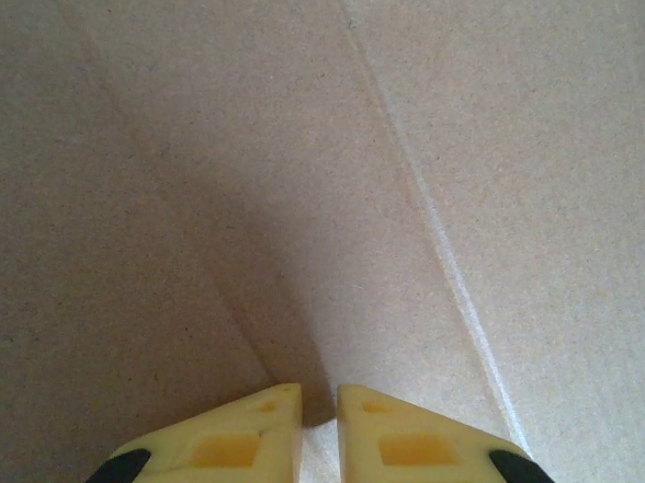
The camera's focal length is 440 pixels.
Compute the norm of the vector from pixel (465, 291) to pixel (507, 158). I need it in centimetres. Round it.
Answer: 4
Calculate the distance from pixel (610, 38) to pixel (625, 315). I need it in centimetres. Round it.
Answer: 9
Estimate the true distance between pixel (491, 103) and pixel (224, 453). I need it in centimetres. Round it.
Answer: 11
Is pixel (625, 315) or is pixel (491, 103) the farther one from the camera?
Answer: pixel (625, 315)
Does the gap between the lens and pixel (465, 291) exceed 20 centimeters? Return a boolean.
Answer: false
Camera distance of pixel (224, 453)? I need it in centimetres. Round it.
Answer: 7
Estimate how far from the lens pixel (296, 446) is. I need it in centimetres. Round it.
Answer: 8
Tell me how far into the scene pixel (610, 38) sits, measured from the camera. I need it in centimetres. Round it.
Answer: 14
